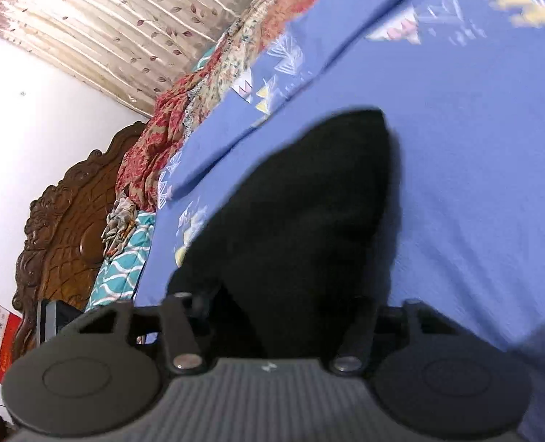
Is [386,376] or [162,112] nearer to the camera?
[386,376]

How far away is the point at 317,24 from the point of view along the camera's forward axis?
0.37 meters

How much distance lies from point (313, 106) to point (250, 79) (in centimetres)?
27.4

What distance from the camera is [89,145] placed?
1.17 meters

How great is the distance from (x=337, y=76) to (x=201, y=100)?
0.59 metres

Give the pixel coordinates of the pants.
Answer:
[302,212]

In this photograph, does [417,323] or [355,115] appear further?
[355,115]

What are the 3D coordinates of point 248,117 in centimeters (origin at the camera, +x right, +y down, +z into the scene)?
(-5.1, -22.0, 54.7)

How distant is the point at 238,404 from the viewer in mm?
44

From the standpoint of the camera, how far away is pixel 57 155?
1.03 m

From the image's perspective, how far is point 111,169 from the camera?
3.733 ft

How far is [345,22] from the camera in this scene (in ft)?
1.06

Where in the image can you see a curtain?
(110, 31)

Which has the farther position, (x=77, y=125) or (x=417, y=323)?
(x=77, y=125)

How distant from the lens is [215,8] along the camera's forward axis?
38.45 inches

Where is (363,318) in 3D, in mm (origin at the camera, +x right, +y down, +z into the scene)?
(29, 31, 78)

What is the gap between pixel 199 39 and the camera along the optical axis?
1.12 metres

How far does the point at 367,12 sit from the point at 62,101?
158.2 centimetres

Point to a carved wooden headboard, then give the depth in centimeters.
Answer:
(67,223), 91.4 centimeters

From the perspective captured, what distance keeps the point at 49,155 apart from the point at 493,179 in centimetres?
157.1
